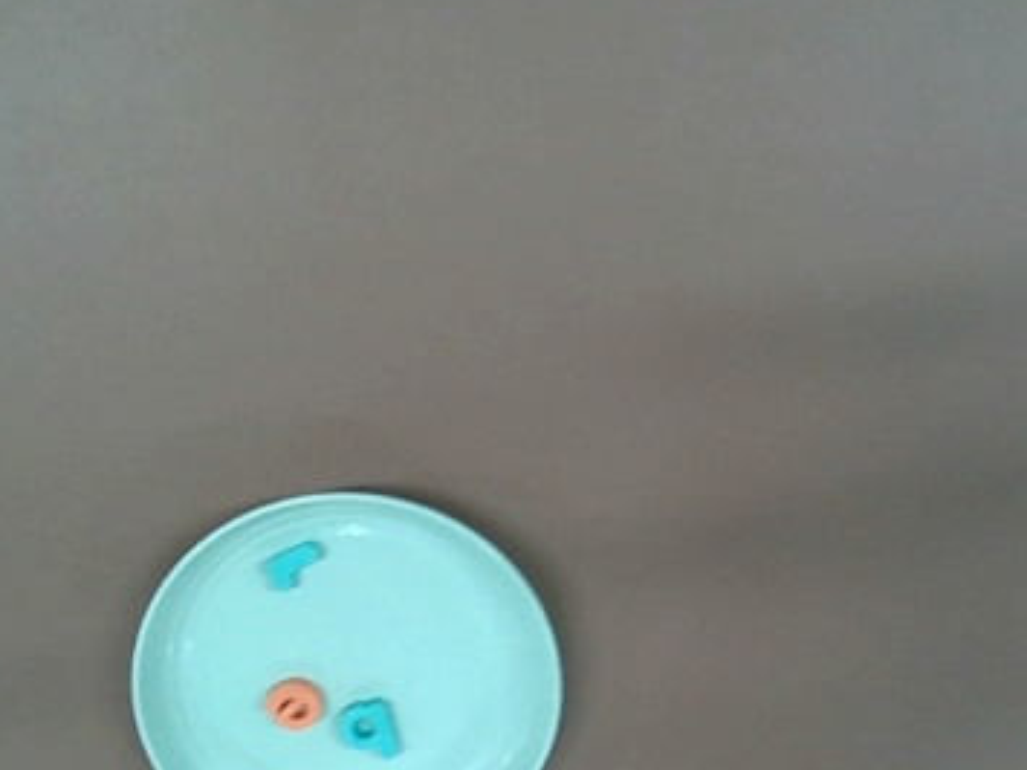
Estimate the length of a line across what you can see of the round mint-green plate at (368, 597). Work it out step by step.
Real size ≈ 19.8 cm
Edges: (134, 684), (559, 684)
Size in pixels = 559 − 134 = 425 px
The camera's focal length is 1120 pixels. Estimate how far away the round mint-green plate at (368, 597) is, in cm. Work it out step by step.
Depth = focal length × real size / size in pixels = 1120 × 19.8 / 425 = 52.2 cm
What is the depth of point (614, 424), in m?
0.52
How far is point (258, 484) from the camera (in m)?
0.51
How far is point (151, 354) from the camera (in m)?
0.49
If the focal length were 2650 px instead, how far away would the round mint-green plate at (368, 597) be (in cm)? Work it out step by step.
Depth = focal length × real size / size in pixels = 2650 × 19.8 / 425 = 123.5 cm
